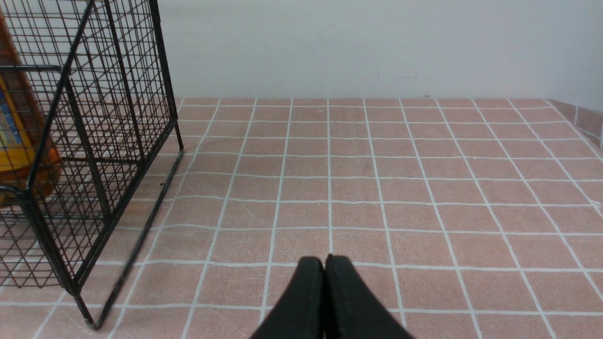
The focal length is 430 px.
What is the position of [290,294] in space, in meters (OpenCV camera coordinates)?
(-0.004, 0.025, 0.092)

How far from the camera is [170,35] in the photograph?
55.4 cm

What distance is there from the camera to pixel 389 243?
367 mm

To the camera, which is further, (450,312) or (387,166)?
(387,166)

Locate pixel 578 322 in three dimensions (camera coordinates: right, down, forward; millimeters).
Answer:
(190, 103, 303)

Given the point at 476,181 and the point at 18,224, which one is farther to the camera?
the point at 476,181

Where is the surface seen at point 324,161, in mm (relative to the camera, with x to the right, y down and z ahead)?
(15, -18, 475)

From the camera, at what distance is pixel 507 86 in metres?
0.60

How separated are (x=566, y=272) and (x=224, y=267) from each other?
27.3 centimetres

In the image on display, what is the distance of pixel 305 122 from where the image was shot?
0.55m

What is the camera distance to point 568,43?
0.57 metres

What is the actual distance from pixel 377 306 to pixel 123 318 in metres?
0.27

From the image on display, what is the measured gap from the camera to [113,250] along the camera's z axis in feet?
1.17

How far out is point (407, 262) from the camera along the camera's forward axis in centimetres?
34.9

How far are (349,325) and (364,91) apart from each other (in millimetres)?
552

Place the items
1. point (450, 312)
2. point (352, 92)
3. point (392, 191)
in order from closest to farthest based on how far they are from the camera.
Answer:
point (450, 312) < point (392, 191) < point (352, 92)

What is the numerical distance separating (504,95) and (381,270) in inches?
15.73

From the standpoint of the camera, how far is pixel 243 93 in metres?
0.61

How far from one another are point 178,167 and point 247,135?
0.10m

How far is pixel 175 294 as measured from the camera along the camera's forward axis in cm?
31.8

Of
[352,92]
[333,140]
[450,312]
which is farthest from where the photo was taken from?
[352,92]

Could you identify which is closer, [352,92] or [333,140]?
[333,140]

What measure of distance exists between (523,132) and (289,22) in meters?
0.33
